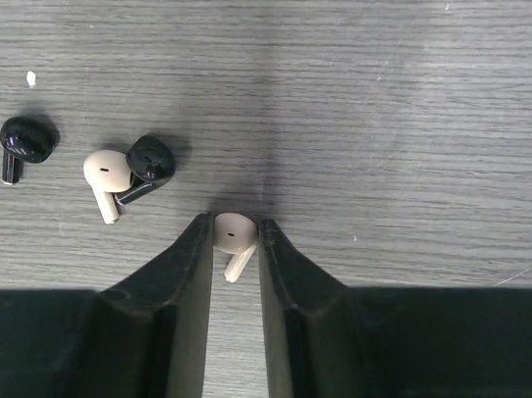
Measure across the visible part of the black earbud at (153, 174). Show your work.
Real span ≈ 1.5 cm
Endpoints: (129, 168), (170, 179)
Span in the image = √((170 − 129)² + (179 − 168)²) = 42 px
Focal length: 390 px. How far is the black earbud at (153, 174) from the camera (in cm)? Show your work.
Distance from the camera = focal length × real span ÷ span in the image = 390 × 1.5 ÷ 42 = 13.9 cm
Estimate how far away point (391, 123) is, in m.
0.130
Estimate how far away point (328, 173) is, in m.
0.139
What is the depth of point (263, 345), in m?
0.173
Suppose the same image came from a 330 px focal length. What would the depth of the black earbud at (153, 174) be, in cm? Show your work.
Distance from the camera = focal length × real span ÷ span in the image = 330 × 1.5 ÷ 42 = 11.8 cm
